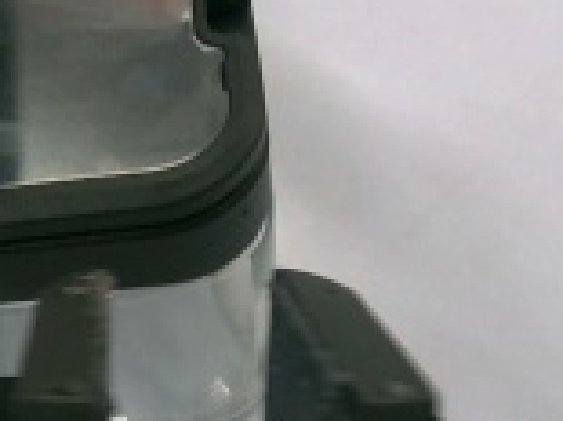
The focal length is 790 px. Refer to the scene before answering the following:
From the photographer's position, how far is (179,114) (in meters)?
0.116

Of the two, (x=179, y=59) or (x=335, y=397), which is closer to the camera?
(x=335, y=397)

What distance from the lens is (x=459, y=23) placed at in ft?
0.840

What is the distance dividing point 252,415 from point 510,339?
61 mm

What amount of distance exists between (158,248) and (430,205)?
114 mm

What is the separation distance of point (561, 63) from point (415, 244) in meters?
0.075

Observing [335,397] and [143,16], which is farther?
[143,16]

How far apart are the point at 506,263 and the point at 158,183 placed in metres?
0.118

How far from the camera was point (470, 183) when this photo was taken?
21.9 cm

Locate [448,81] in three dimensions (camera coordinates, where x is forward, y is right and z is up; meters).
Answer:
(0.242, 0.045, 0.036)

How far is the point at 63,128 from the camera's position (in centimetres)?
11.6

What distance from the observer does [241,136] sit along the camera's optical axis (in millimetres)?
113

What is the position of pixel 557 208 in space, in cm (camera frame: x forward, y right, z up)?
(21.3, 6.7, 0.0)

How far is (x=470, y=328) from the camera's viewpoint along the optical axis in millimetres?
192

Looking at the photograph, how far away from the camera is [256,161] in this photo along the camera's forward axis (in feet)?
0.377

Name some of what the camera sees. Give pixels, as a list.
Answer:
- dark-rimmed lid [38,81]

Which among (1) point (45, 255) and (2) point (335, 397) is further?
(1) point (45, 255)

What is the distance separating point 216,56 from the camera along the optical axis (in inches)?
4.84
